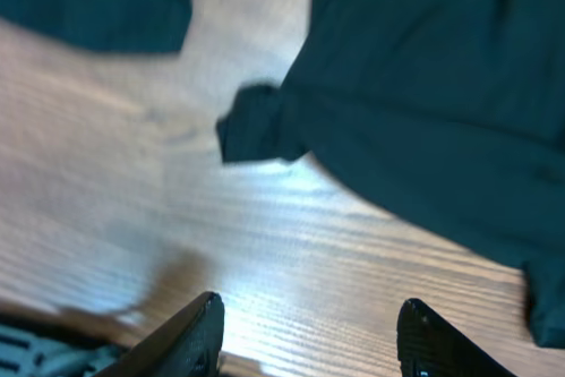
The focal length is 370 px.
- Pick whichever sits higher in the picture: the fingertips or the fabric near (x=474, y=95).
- the fabric near (x=474, y=95)
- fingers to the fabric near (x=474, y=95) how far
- 13.9 inches
